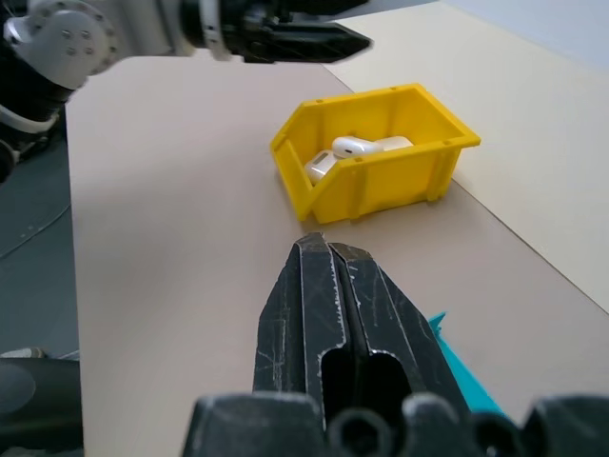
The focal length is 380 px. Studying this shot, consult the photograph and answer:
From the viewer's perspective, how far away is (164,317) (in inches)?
12.37

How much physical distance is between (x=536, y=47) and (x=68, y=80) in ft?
2.474

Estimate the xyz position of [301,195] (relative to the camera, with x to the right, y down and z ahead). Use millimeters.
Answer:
(1, -32, 361)

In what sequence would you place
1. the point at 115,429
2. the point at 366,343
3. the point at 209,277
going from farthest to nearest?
the point at 209,277
the point at 115,429
the point at 366,343

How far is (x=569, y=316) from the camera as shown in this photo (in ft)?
1.006

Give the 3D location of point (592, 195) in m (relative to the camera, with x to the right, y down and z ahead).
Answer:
(0.317, -0.037, 0.402)

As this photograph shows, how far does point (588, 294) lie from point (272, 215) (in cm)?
29.3

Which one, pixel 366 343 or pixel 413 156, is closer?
pixel 366 343

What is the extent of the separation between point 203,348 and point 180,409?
0.151 feet

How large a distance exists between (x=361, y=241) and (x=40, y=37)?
0.968 ft

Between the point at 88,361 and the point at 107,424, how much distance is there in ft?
0.177

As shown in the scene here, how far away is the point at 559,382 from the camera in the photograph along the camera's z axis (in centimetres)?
27.0

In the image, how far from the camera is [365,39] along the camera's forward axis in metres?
0.268

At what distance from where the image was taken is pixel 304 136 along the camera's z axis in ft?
1.351

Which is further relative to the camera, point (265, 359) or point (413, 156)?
point (413, 156)

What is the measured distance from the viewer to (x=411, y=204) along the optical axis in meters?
0.397

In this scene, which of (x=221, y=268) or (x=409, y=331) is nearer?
(x=409, y=331)

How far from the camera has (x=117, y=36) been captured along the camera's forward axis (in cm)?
27.0

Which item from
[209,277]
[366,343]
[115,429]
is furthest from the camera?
[209,277]

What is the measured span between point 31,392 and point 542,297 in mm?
564

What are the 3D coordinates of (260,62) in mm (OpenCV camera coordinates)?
(-30, -128, 288)

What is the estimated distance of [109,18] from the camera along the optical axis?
0.259 metres

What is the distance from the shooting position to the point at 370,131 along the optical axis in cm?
43.3
